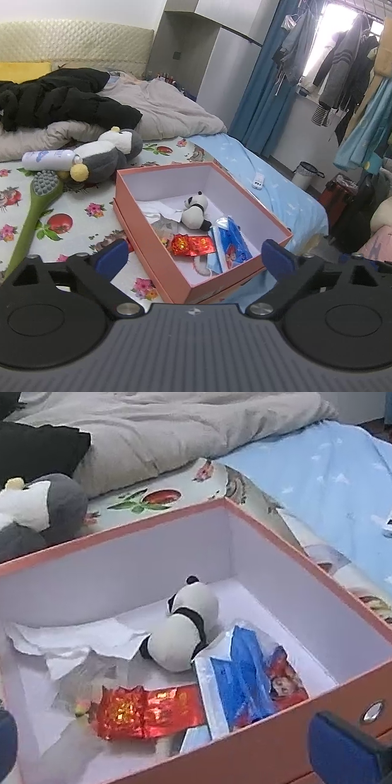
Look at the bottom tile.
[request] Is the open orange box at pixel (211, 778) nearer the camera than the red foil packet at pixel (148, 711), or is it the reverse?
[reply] the open orange box
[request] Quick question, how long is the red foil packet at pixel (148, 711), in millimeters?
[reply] 109 millimeters
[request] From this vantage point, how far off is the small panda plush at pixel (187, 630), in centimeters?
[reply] 55.3 centimeters
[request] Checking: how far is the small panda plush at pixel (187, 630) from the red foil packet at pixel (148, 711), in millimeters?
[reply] 102 millimeters
